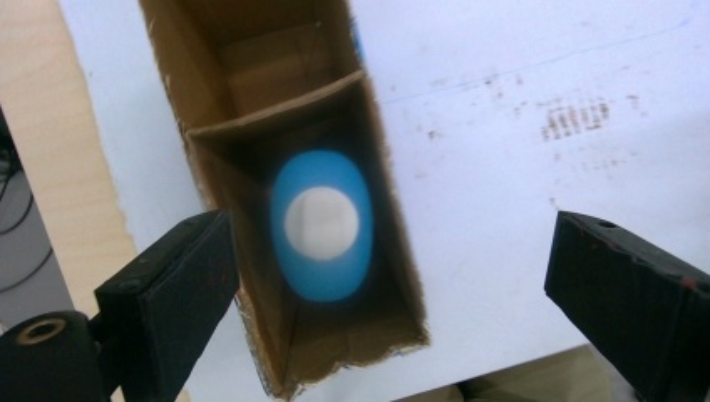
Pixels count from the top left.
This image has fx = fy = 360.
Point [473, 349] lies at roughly 15 in from the camera.
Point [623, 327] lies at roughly 3 in from the camera.
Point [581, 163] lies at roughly 15 in from the camera.
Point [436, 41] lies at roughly 14 in from the camera.
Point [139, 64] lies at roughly 14 in from the camera.
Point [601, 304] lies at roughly 3 in from the camera.
